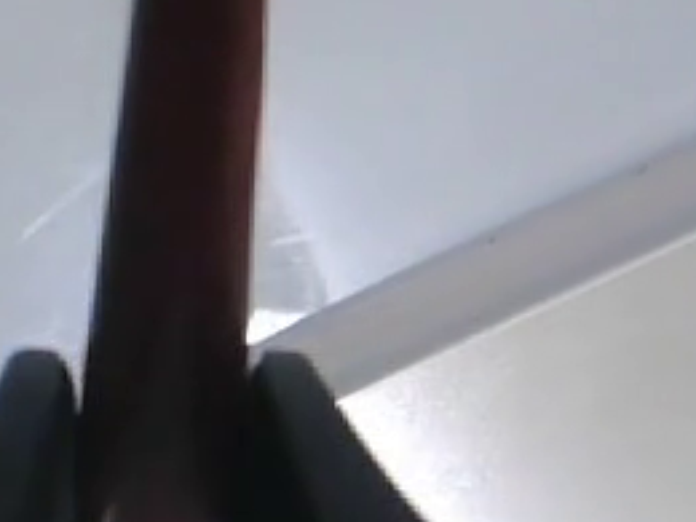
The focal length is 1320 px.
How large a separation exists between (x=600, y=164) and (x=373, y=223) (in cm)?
5.5

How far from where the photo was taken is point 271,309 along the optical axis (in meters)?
0.279

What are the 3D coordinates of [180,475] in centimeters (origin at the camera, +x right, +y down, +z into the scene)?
(-1.3, 1.7, 10.7)

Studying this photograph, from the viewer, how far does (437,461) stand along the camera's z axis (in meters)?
0.376

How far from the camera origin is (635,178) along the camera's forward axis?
0.303 metres

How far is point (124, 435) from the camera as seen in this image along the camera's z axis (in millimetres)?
106

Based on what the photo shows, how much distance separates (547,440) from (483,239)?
0.397ft

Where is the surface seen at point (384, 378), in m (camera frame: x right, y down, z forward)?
(0.008, 0.026, 0.310)

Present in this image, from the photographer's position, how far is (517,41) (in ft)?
0.812

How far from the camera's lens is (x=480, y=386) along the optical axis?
354 mm

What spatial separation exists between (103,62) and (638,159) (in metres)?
0.140

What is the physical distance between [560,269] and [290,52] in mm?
112

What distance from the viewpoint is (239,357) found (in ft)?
0.362

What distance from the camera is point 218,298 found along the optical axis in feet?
0.351

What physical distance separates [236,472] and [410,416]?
242 mm

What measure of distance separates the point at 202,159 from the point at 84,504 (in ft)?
0.097

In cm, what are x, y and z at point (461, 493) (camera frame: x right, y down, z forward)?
(3.2, 6.6, 40.0)

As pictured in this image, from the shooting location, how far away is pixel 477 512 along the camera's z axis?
0.418 metres

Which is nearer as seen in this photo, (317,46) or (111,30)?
(111,30)
